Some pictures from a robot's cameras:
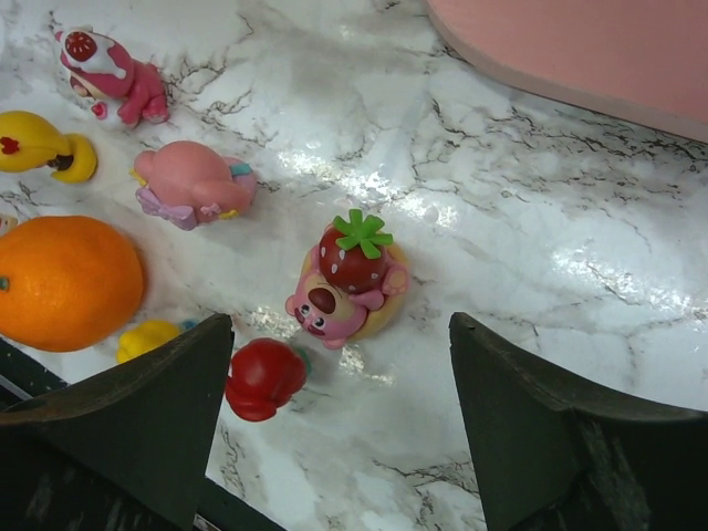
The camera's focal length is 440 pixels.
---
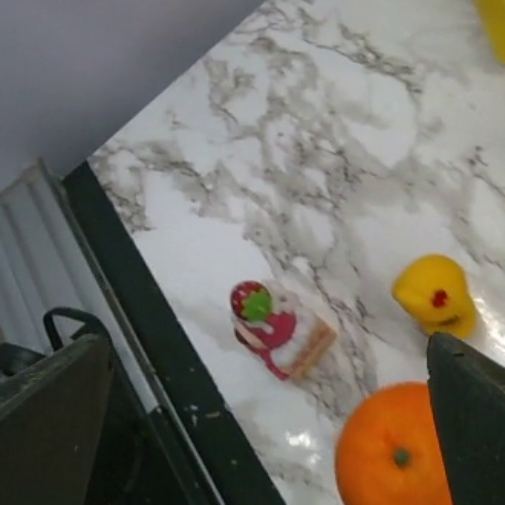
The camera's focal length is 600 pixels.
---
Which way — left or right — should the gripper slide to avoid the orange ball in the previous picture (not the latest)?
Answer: right
